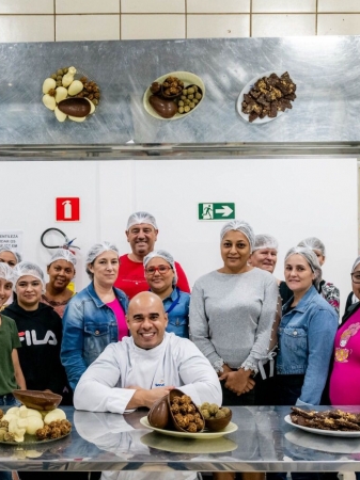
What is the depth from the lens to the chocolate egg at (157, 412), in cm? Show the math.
Opposite edges: (165, 395), (165, 428)
Physical size across the view ≈ 11.0 cm
Apparent size = 428 − 395 = 33 px
Focal length ≈ 630 px
Depth = focal length × physical size ÷ apparent size = 630 × 11.0 ÷ 33 = 210.0 cm
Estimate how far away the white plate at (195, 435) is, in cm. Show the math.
Opposite edges: (139, 422), (238, 428)
Physical size across the view ≈ 31.6 cm
Apparent size = √((238 − 139)² + (428 − 422)²) = 99 px
Depth = focal length × physical size ÷ apparent size = 630 × 31.6 ÷ 99 = 201.1 cm
